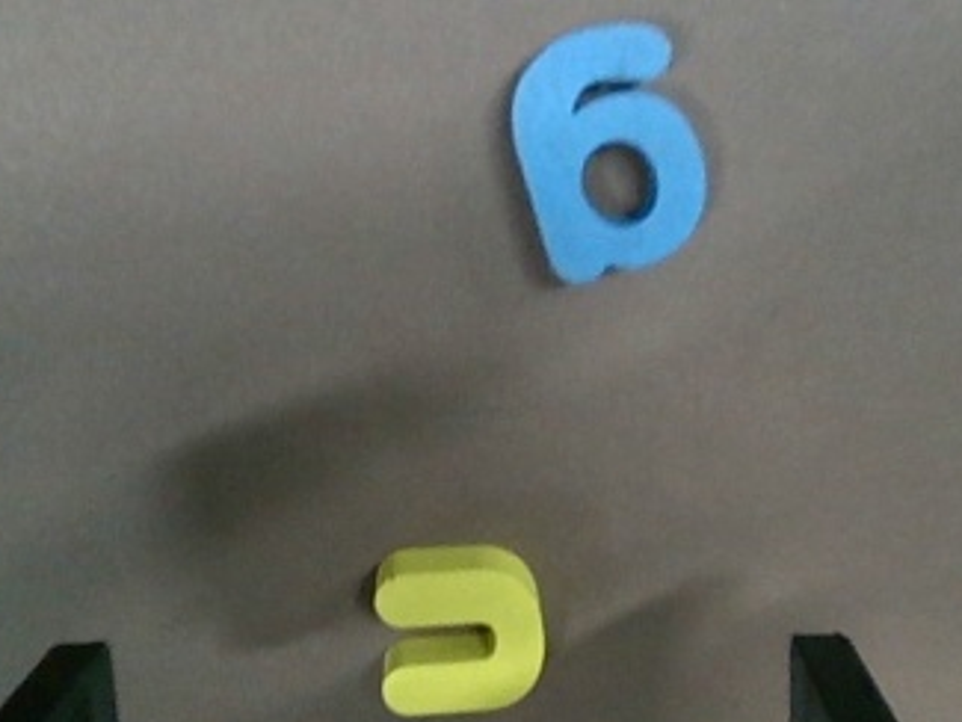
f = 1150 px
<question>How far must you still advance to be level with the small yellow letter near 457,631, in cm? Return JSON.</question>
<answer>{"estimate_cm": 1.1}</answer>
